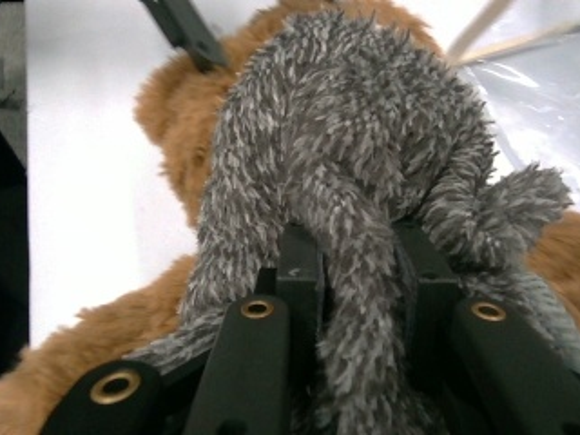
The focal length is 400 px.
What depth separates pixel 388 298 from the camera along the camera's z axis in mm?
78

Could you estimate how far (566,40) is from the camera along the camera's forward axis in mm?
292

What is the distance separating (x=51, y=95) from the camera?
0.289 meters

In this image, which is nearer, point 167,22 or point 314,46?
point 314,46

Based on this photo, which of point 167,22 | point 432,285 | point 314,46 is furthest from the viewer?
point 167,22

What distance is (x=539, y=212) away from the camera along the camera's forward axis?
95 mm

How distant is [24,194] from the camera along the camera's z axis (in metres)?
0.372

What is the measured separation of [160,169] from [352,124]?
16.6 cm

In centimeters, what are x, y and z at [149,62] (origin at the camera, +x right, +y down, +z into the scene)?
(-10.5, -11.6, 29.9)

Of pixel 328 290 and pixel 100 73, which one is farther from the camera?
pixel 100 73

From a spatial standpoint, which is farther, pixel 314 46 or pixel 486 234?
pixel 314 46

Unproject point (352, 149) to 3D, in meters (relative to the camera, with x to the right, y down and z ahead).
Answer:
(0.015, -0.016, 0.093)

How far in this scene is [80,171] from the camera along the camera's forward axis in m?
0.258

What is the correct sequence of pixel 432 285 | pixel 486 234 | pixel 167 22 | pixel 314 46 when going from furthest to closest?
pixel 167 22, pixel 314 46, pixel 486 234, pixel 432 285

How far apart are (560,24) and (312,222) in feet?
1.104

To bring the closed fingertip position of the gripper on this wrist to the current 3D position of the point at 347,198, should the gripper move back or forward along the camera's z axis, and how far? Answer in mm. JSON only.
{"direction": "back", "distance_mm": 25}

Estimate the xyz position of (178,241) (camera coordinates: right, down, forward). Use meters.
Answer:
(-0.064, 0.014, 0.233)

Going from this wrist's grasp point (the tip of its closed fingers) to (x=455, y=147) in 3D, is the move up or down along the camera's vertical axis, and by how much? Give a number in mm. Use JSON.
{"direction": "up", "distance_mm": 26}

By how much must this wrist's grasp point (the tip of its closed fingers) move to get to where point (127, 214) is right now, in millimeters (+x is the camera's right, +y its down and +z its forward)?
(-112, -8, 131)

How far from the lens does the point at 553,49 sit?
0.288 m

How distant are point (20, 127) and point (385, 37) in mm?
1334

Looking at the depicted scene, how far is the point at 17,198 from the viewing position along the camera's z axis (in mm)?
364

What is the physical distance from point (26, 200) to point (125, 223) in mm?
187

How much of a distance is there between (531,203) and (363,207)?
0.150ft

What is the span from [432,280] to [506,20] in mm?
323

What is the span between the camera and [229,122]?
116 mm

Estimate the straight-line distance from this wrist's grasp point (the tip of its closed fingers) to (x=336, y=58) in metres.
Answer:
0.052
